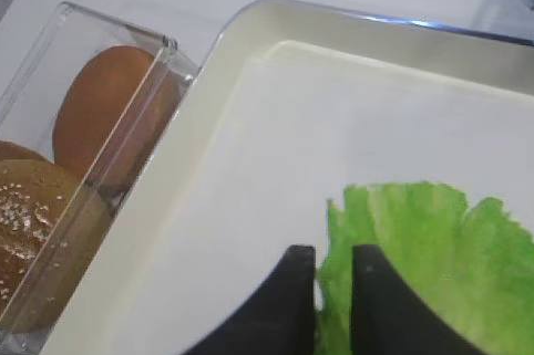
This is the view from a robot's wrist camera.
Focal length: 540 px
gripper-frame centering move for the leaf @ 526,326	right 5.7 centimeters / down 3.1 centimeters
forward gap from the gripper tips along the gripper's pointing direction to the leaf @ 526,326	2.6 centimeters
